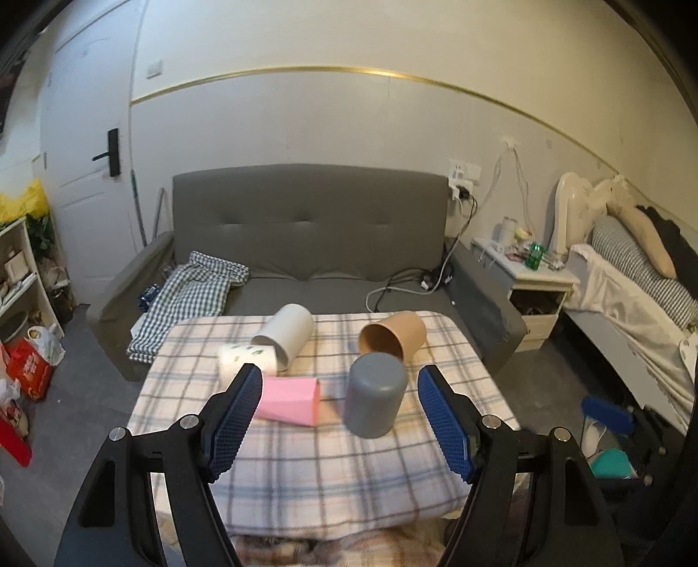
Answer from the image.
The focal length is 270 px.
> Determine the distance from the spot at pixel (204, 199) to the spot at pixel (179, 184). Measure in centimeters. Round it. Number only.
14
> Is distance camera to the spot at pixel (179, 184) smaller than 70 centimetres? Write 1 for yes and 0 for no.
0
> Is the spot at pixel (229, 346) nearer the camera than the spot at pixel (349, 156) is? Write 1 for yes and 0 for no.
1
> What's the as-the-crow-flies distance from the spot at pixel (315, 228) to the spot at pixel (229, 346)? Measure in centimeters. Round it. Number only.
74
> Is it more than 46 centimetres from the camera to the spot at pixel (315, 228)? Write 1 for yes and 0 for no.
1
